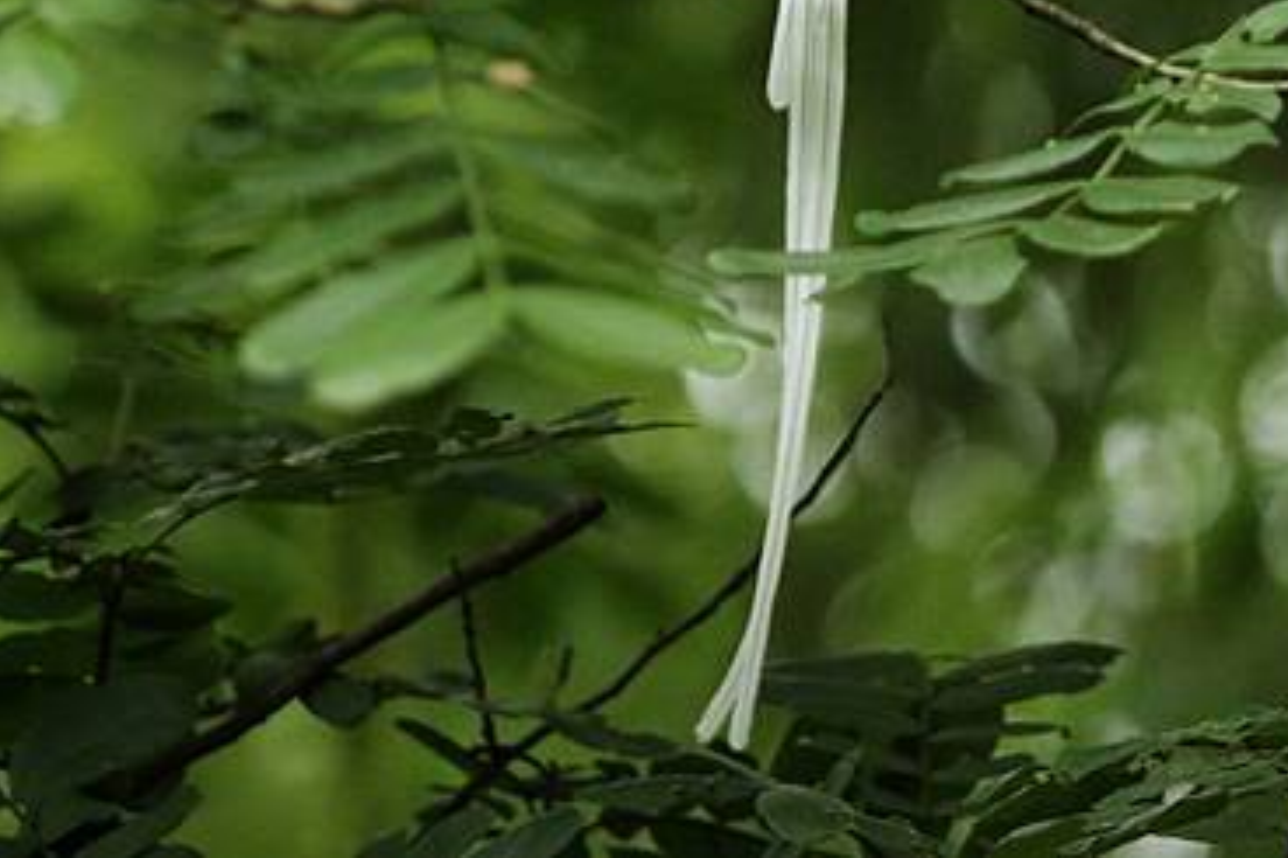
Weighing the bare branch seen at <369, 639> against the bird seen at <803, 68> for camera distance, the nearer is the bird.
